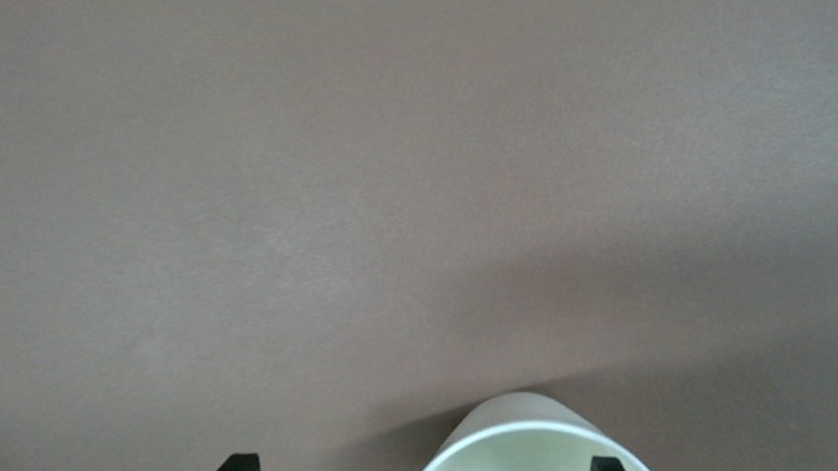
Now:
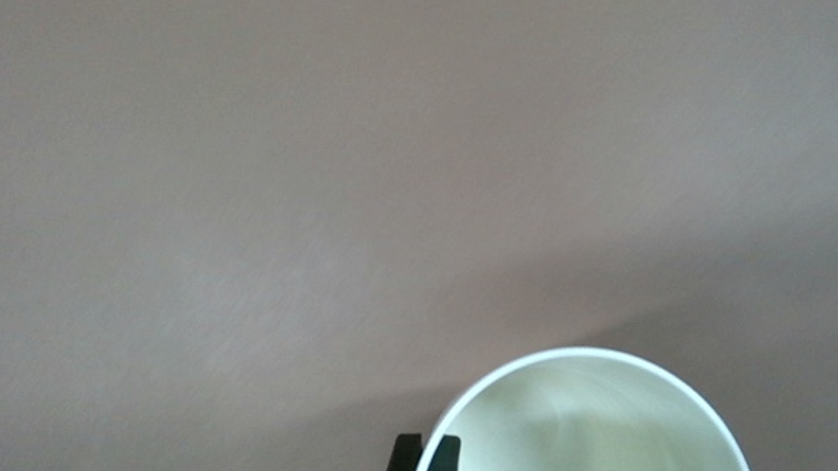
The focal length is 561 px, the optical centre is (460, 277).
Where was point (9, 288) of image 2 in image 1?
[68, 171]
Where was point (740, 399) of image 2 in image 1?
[819, 274]
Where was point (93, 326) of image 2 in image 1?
[152, 208]
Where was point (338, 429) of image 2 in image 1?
[404, 309]
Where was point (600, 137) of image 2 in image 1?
[671, 4]
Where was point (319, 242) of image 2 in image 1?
[381, 118]
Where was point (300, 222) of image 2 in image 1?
[362, 98]
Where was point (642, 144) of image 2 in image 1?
[715, 11]
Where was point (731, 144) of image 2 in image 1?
[810, 9]
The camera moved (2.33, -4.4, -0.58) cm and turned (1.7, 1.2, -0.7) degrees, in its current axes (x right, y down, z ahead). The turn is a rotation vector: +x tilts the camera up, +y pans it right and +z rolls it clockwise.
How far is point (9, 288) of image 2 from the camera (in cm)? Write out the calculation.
Same point in image 1: (68, 171)
Lens distortion: small
With the camera's turn undone = (68, 171) rotated by (-1.7, -1.2, 0.7) degrees = (54, 182)
Shift in y = 182 − 288 = -106 px
Pixels from centre = 182 − 277 = -95 px
Depth = (focal length × move down − pixels from centre × move ahead) ÷ shift = (561 × (-4.4) − (-95) × (-0.58)) ÷ (-106) = (-2468.4 − 55.1) ÷ (-106) = -2523.5 ÷ (-106) = 23.8 cm
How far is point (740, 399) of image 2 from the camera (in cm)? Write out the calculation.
Same point in image 1: (819, 274)
Lens distortion: small
With the camera's turn undone = (819, 274) rotated by (-1.7, -1.2, 0.7) degrees = (803, 295)
Shift in y = 295 − 399 = -104 px
Pixels from centre = 295 − 277 = 18 px
Depth = (focal length × move down − pixels from centre × move ahead) ÷ shift = (561 × (-4.4) − 18 × (-0.58)) ÷ (-104) = (-2468.4 − (-10.44)) ÷ (-104) = -2457.96 ÷ (-104) = 23.6 cm
